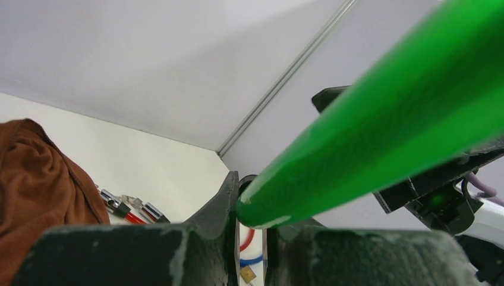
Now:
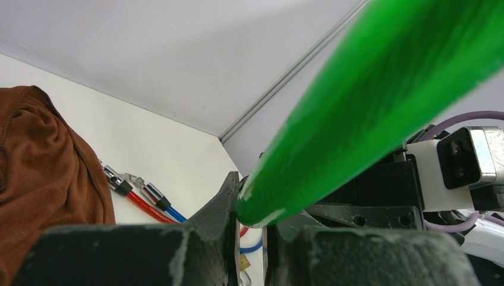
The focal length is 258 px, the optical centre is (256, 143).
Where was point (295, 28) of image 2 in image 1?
[280, 38]
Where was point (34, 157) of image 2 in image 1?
[30, 188]
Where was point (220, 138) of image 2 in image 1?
[218, 152]
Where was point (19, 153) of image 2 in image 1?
[15, 185]
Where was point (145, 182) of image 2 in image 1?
[144, 202]
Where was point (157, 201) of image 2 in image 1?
[156, 220]
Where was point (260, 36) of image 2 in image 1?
[246, 49]
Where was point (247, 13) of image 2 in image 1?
[231, 28]
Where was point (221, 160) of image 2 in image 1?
[221, 174]
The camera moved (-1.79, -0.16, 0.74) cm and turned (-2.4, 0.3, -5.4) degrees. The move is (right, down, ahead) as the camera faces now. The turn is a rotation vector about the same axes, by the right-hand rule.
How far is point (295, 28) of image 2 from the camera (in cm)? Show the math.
Same point in image 1: (280, 38)
Lens distortion: small
Corrected for the turn = (280, 38) rotated by (2.4, -0.3, 5.4) degrees = (290, 28)
Disparity in x = 290 - 295 = -5 px, too small to triangulate
Depth ≈ 88.5 cm
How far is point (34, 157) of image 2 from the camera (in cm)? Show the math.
Same point in image 1: (30, 188)
Lens distortion: small
Corrected for the turn = (30, 188) rotated by (2.4, -0.3, 5.4) degrees = (26, 156)
Disparity in x = 26 - 34 = -8 px, too small to triangulate
Depth ≈ 36.0 cm
